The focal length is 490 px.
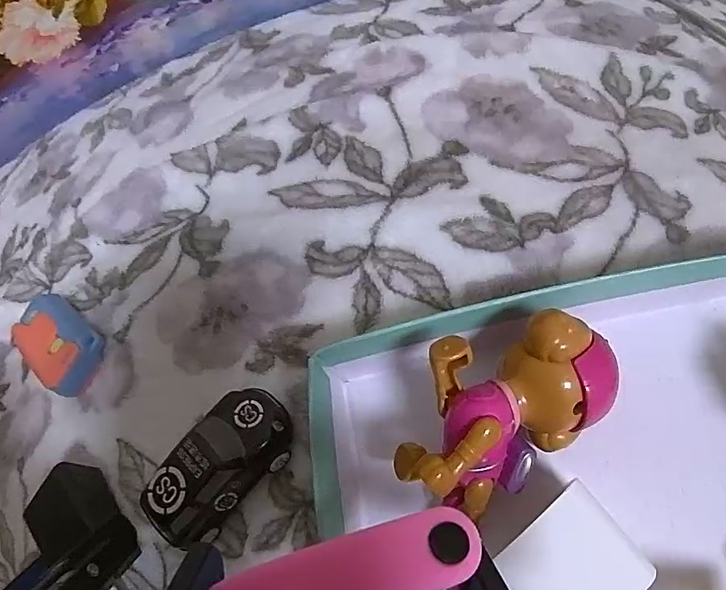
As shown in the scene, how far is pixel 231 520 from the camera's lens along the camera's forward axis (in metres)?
0.177

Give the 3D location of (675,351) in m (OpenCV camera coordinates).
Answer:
(0.120, 0.014, 0.161)

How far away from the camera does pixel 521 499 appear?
152 mm

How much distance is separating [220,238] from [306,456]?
121 millimetres

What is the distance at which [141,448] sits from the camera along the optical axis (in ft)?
0.668

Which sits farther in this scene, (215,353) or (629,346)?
(215,353)

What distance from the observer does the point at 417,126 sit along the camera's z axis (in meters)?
0.241

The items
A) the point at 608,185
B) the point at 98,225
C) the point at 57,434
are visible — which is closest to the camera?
the point at 608,185

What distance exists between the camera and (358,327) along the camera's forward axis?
201 mm

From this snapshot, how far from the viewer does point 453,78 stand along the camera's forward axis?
0.828 feet

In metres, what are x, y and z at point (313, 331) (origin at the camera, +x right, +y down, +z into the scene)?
(-0.021, 0.015, 0.205)

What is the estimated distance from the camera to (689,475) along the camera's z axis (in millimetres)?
140

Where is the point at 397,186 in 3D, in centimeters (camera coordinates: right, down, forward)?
(1.7, -5.2, 22.7)

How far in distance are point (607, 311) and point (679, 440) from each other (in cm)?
5.5

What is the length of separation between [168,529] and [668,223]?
0.245 metres

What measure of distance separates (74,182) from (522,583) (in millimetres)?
371

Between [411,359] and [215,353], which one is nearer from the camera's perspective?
[411,359]

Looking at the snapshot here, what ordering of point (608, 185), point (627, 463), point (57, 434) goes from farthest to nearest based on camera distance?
point (57, 434)
point (608, 185)
point (627, 463)

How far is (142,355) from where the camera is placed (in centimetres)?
22.5

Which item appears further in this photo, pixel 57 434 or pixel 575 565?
pixel 57 434

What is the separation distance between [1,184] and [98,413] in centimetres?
31.4

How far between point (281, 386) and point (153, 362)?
0.241 ft

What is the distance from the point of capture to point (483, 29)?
269 millimetres
